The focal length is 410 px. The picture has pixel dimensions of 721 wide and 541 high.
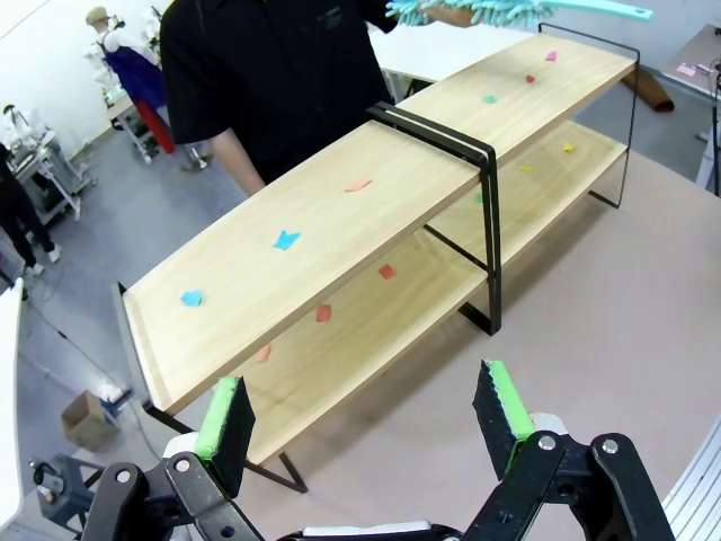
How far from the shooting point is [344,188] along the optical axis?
17.32 inches

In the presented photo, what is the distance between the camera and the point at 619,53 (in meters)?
0.51

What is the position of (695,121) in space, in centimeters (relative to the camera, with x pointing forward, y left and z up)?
(204.9, -239.6, 111.5)

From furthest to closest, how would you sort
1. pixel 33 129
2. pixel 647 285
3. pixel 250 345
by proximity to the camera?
pixel 33 129
pixel 647 285
pixel 250 345

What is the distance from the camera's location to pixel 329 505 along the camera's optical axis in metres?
0.55

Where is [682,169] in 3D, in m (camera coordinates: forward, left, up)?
(1.835, -1.914, 0.640)

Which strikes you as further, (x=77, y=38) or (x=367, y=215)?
(x=77, y=38)

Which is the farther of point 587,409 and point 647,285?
point 647,285

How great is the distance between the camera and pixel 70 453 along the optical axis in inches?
67.79

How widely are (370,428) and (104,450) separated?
71.60 inches

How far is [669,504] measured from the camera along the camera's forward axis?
0.39 m

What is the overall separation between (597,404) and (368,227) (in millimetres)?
449

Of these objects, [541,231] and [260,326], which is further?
[541,231]

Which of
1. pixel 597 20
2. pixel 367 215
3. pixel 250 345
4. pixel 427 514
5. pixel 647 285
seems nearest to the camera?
pixel 250 345

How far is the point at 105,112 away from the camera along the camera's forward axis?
454.2 centimetres

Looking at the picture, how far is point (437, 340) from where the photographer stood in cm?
67.8

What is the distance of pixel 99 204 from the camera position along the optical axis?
353.1cm

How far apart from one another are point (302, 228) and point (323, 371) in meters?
0.20

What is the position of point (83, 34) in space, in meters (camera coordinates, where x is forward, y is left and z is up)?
(3.670, 3.554, 3.106)

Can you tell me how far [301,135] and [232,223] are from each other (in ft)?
1.33

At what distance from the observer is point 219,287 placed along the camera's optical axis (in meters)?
0.40

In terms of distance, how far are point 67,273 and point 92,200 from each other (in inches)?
45.14

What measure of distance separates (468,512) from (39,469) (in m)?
1.56
